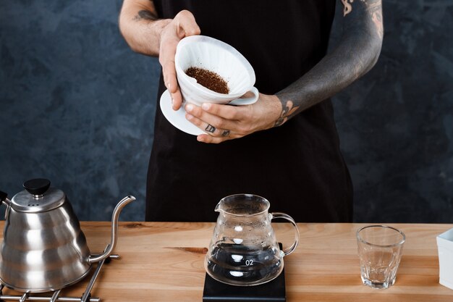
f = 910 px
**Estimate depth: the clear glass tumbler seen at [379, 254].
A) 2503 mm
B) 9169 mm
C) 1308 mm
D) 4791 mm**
C) 1308 mm

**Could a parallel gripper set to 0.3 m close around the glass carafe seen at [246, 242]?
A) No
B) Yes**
B) Yes

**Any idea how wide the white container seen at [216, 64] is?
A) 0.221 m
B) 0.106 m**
B) 0.106 m

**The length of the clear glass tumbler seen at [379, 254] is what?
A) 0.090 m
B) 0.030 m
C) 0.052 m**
A) 0.090 m

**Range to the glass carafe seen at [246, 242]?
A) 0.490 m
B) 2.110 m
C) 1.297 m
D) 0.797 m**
C) 1.297 m

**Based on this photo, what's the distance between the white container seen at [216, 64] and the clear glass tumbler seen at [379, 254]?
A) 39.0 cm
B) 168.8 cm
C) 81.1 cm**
A) 39.0 cm

